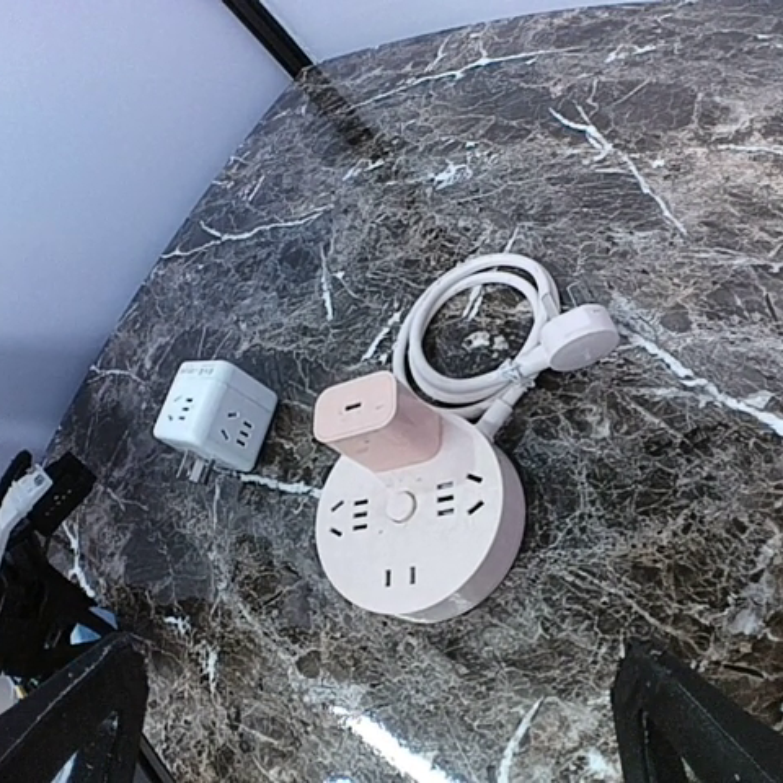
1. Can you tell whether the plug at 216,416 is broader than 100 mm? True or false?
false
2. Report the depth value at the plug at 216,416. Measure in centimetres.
33.8
